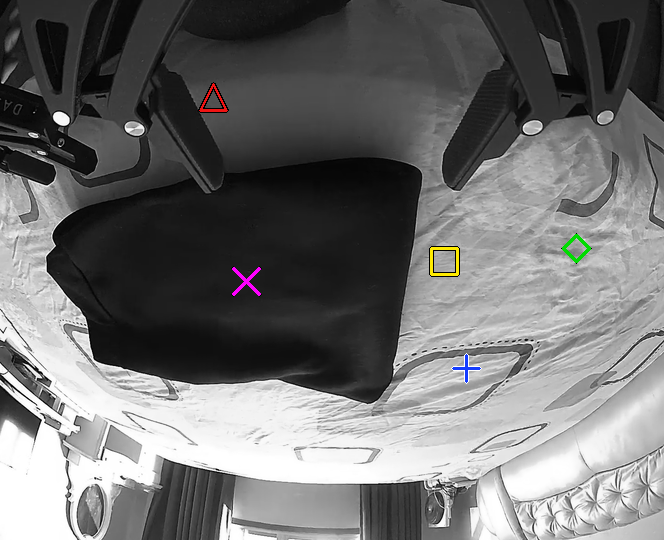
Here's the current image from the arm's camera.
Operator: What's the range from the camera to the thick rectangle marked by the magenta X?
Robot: 20.5 cm.
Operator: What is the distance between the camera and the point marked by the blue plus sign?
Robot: 35.2 cm.
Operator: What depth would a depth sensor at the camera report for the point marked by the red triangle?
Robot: 14.4 cm.
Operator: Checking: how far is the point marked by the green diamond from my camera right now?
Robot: 20.9 cm.
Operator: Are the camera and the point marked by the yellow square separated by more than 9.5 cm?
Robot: Yes.
